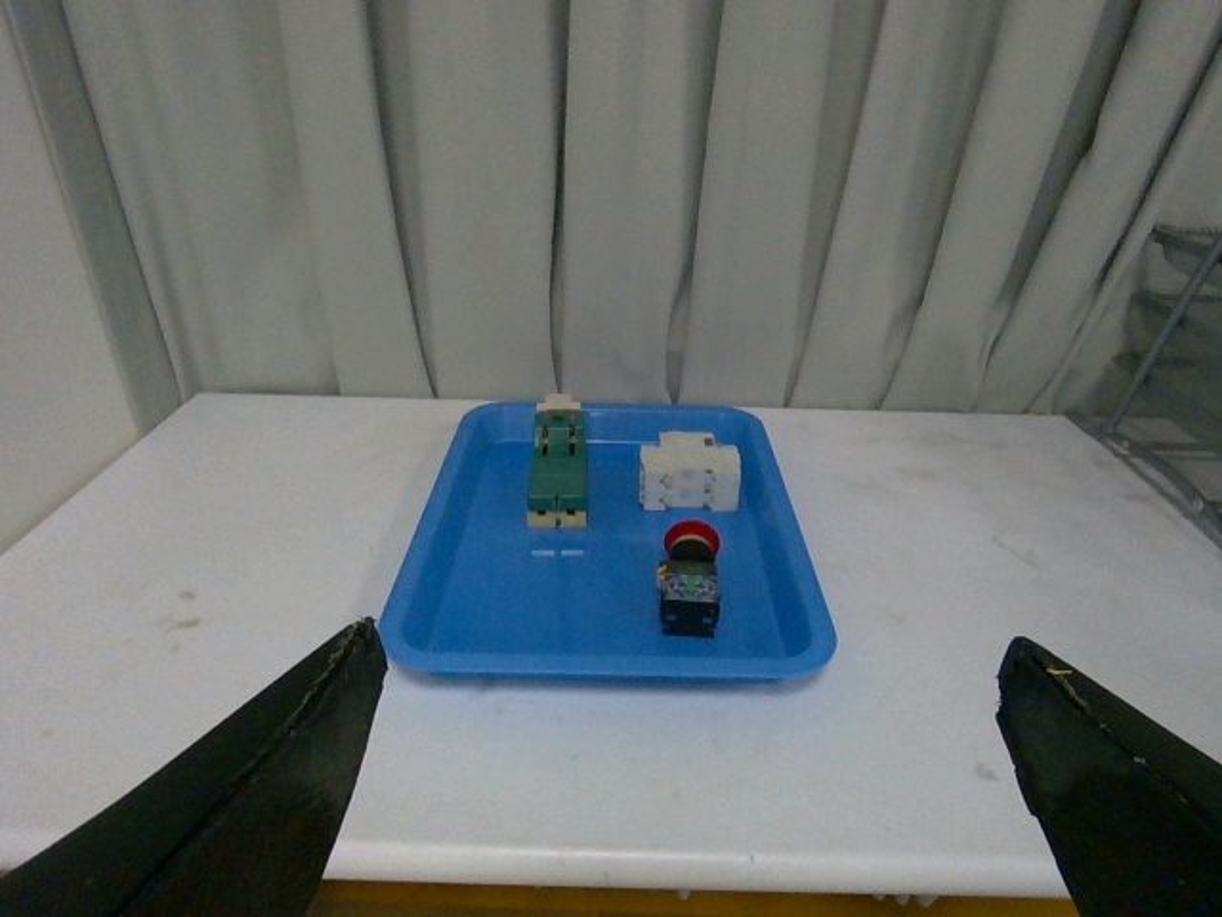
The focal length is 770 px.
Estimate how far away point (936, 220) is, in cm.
65.7
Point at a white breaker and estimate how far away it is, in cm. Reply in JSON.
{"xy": [694, 472], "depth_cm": 58.2}
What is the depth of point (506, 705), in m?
0.428
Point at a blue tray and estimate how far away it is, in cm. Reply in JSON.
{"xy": [493, 597], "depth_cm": 50.7}
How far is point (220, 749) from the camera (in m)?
0.073
